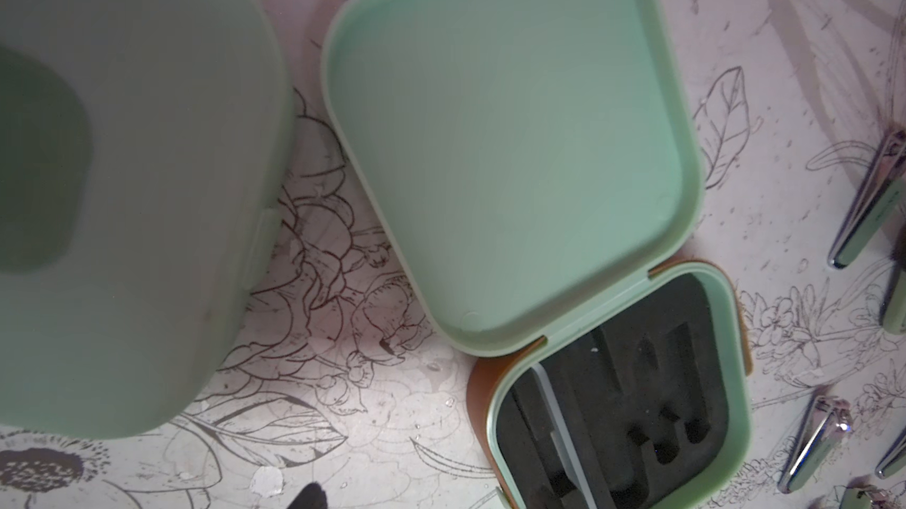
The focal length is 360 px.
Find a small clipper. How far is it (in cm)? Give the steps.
Pixel: (828, 417)
Edge pixels: (794, 490), (840, 398)
Size in pixels = √((840 − 794)² + (490 − 398)²) = 103 px
True size ≈ 5.4 cm
Depth = focal length × true size ÷ size in pixels = 360 × 5.4 ÷ 103 = 18.9 cm
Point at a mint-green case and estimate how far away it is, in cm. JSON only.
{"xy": [507, 107], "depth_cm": 11.6}
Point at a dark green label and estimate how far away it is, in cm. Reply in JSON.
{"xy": [14, 129], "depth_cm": 6.9}
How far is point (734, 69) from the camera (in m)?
0.133
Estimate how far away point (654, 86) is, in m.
0.126
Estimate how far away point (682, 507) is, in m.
0.159
